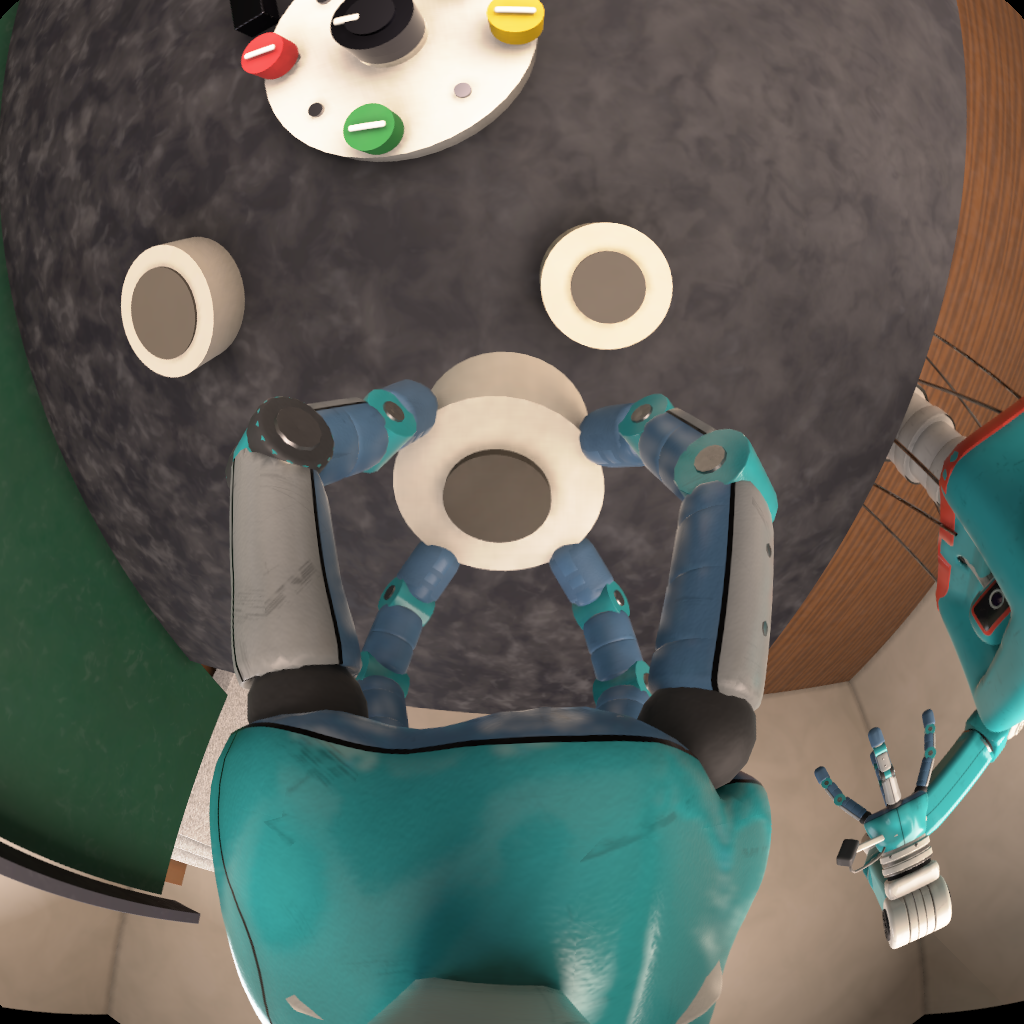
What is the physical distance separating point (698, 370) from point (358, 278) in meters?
0.308

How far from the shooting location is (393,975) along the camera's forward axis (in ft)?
0.059

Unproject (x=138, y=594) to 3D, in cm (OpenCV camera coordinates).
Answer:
(-75.4, 16.6, 62.2)

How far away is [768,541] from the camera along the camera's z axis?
0.056 metres

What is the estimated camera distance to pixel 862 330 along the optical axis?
0.297 metres

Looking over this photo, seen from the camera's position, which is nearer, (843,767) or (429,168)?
(429,168)

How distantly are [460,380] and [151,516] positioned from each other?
651mm

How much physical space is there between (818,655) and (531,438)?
2.737m

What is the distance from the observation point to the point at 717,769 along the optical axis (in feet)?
0.126

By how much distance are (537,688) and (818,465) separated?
1.817 feet

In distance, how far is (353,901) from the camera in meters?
0.023

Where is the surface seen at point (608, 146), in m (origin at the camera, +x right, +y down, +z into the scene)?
(0.073, -0.276, 0.235)

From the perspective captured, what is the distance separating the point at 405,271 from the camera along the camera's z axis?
0.305 meters

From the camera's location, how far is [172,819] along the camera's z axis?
0.581 metres

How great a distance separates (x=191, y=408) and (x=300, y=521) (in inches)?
19.06

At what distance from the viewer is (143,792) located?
522mm

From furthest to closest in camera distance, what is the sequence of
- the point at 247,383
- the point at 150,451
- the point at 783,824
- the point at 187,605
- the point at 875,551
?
the point at 783,824 > the point at 875,551 > the point at 187,605 > the point at 150,451 > the point at 247,383

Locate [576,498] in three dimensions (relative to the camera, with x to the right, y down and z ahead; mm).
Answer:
(18, -4, 120)

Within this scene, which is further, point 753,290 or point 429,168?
point 753,290

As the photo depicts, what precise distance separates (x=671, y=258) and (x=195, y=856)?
1.844 metres

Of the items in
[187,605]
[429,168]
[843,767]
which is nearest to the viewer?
[429,168]

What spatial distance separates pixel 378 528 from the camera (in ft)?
1.572
